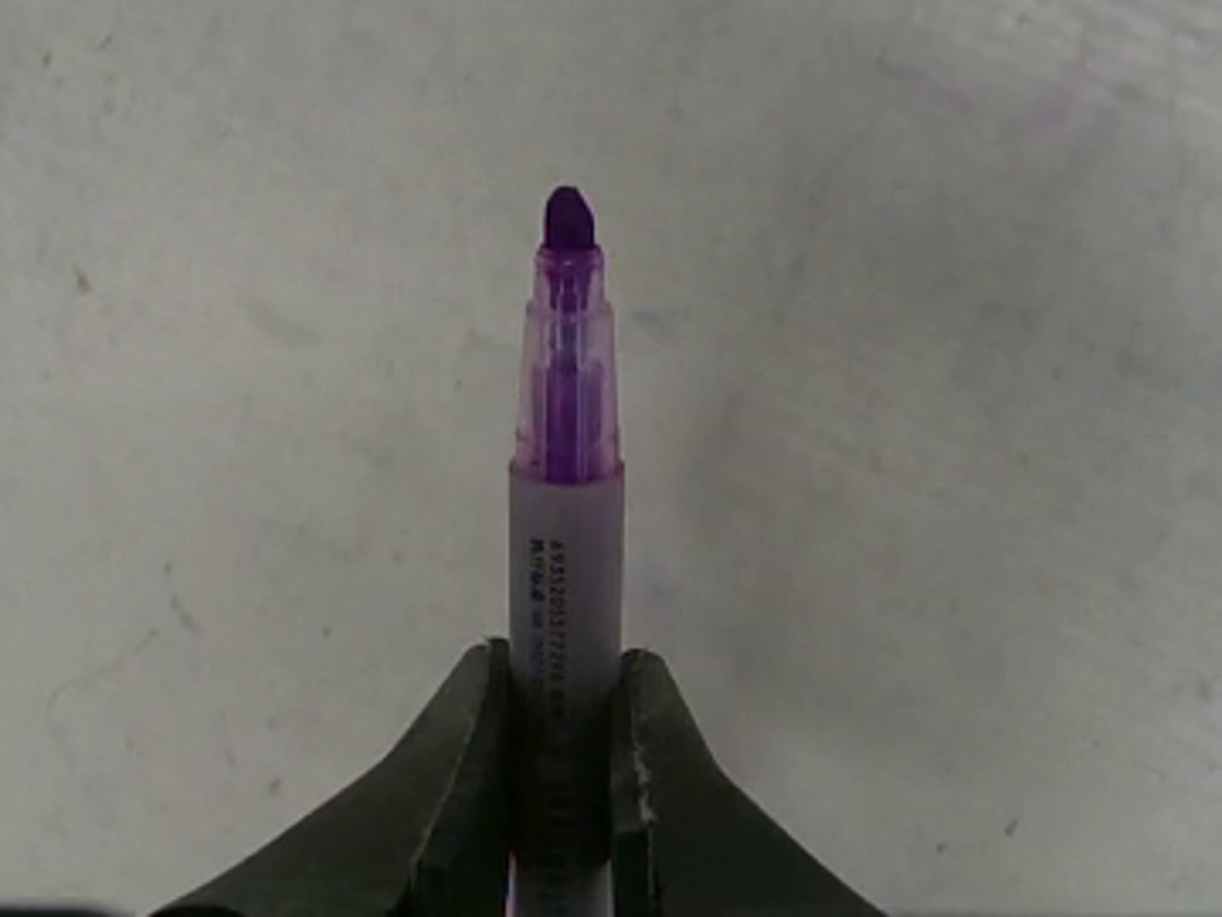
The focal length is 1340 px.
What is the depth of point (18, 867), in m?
0.251
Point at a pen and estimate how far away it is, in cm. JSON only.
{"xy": [568, 473], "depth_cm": 12.3}
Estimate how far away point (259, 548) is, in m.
0.218
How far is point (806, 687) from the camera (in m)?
0.196
